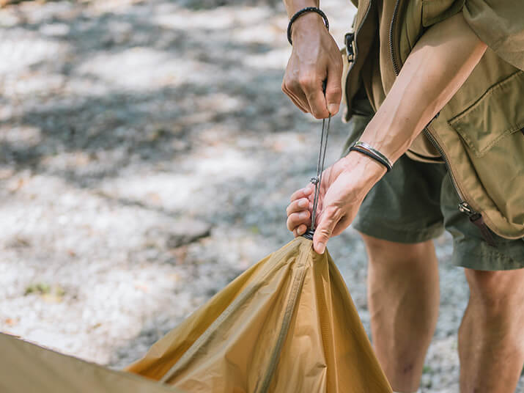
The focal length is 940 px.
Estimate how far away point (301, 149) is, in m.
3.321
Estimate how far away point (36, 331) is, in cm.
239.3
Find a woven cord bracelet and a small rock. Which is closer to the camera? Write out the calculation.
Woven cord bracelet: pixel (303, 12), depth ≈ 165.0 cm
Small rock: pixel (187, 232), depth ≈ 283.2 cm
Comparison: 165.0 < 283.2
Closer to the camera: woven cord bracelet
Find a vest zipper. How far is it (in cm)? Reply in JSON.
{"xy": [433, 141], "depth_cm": 160.5}
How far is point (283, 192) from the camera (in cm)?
307.6
